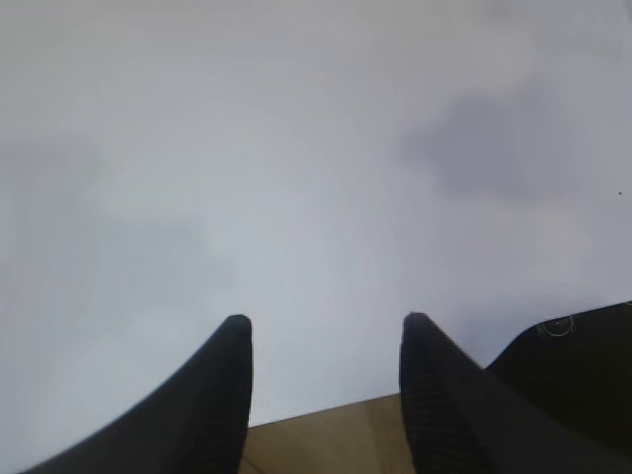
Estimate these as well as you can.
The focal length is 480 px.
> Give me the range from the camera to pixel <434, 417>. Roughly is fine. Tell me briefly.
Roughly 9 centimeters.
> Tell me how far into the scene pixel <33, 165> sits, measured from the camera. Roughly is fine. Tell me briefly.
I'd say 38 centimeters.
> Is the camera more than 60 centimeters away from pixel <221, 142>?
No
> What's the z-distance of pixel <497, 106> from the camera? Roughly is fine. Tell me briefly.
About 34 centimeters.
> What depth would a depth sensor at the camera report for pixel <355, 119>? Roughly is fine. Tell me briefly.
About 35 centimeters from the camera.
